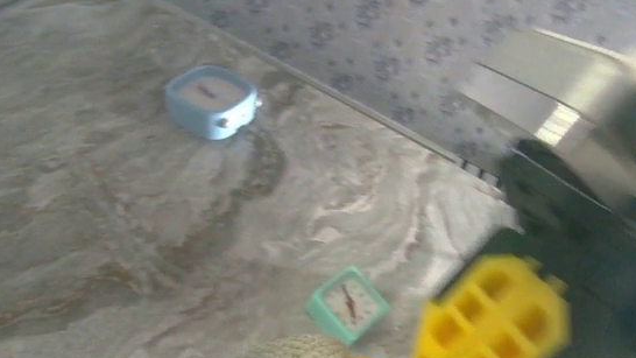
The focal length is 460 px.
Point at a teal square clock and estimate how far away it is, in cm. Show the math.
Location: (347, 304)
Opposite edges: (321, 328), (372, 284)
Apparent size = √((372 − 321)² + (328 − 284)²) = 67 px
Physical size ≈ 6.8 cm
Depth = focal length × physical size / apparent size = 460 × 6.8 / 67 = 46.7 cm
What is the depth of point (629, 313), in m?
0.137
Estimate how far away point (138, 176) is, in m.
0.499
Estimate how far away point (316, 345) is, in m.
0.086
